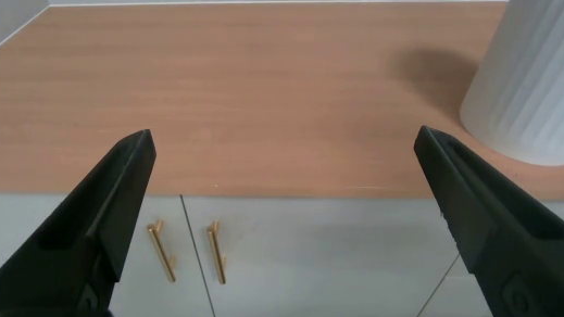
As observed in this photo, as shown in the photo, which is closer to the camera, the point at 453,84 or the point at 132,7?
the point at 453,84

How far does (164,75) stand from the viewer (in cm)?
59.3

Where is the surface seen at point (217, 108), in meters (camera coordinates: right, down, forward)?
(-0.098, -0.077, 0.523)

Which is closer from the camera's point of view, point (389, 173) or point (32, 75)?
point (389, 173)

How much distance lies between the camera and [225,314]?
2.426ft

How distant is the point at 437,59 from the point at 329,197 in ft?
1.306

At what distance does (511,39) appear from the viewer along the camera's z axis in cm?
39.5

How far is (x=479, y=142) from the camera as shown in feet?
1.534

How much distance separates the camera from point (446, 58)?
65.4cm

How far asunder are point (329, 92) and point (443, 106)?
17.1 cm

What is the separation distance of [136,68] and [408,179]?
486mm

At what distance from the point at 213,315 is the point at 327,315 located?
0.799 ft

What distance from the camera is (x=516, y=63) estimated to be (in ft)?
1.298

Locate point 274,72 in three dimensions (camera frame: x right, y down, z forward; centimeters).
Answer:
(-1.4, -15.0, 60.5)

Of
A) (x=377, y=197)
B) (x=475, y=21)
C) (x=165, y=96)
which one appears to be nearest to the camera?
(x=377, y=197)

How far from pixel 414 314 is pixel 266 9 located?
75.0cm

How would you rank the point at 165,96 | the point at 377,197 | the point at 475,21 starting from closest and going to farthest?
the point at 377,197 → the point at 165,96 → the point at 475,21

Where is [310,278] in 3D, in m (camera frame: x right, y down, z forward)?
(0.047, 0.204, 0.602)

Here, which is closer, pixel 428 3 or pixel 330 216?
pixel 330 216

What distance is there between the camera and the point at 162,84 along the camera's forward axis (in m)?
0.572

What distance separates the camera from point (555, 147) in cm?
42.5

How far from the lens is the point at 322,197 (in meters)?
0.415

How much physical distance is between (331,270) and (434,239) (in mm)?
168
